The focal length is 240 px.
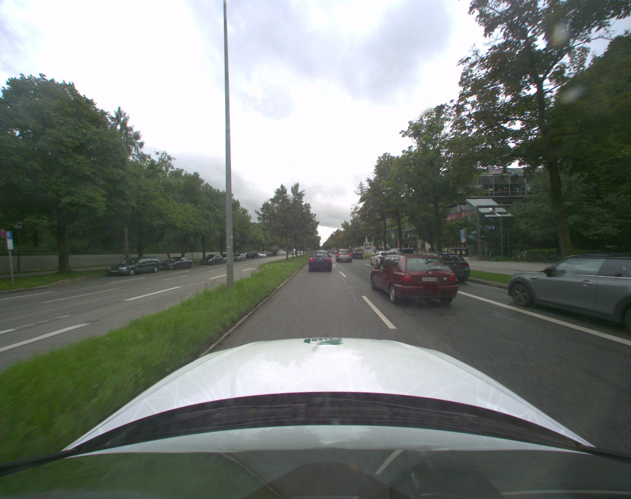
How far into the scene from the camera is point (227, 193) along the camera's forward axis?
272 inches

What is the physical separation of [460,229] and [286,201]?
4128cm

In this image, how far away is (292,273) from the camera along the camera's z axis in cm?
1443

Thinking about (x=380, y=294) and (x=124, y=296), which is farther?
(x=124, y=296)

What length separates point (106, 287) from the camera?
12.0 m

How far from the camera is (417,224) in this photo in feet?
174

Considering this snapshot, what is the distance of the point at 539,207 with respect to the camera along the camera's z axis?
19.3 m

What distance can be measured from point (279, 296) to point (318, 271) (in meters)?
8.74

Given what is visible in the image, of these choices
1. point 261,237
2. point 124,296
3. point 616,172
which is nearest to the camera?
point 124,296

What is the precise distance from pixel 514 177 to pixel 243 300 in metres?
12.9

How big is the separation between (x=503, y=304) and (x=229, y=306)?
7149 mm

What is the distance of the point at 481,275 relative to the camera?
12.1 metres

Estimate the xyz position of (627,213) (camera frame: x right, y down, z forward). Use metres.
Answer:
(21.90, -2.41, 16.80)

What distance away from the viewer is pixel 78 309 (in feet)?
21.9

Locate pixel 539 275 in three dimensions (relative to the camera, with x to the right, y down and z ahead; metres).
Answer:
(5.51, 0.68, 5.93)

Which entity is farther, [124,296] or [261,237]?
[261,237]

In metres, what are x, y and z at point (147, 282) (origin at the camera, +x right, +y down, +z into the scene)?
(-9.90, 1.94, 13.53)

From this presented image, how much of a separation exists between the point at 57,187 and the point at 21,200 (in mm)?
4825

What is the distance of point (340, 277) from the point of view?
43.3ft

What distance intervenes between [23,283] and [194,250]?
4744 cm

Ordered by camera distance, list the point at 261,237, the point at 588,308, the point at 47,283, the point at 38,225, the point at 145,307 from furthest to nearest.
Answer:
the point at 261,237, the point at 38,225, the point at 47,283, the point at 145,307, the point at 588,308

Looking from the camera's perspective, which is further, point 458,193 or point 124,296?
point 458,193

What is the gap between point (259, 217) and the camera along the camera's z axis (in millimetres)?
28379
